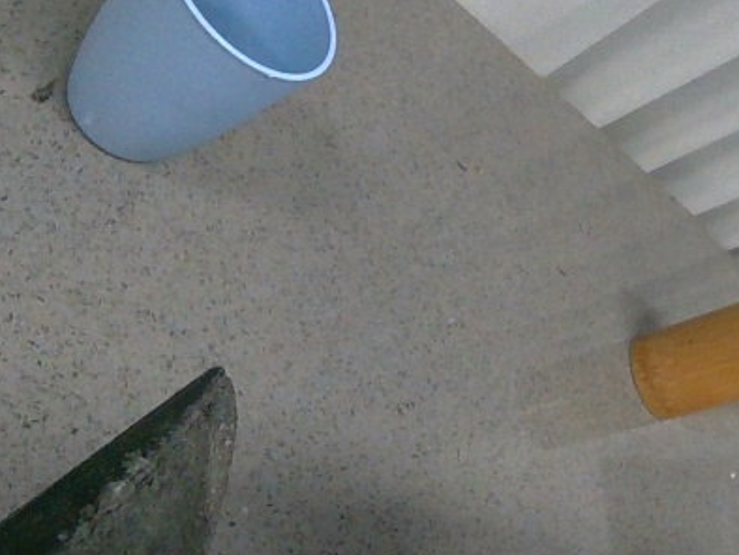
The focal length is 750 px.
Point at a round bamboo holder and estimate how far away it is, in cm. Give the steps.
Pixel: (728, 353)
Edges: (702, 316), (731, 401)
Span in the image = √((731 − 702)² + (401 − 316)²) = 90 px
Real span ≈ 7.3 cm
Distance from the camera = focal length × real span / span in the image = 750 × 7.3 / 90 = 60.8 cm
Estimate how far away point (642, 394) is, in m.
0.643
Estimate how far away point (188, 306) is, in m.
0.334
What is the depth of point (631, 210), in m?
0.795
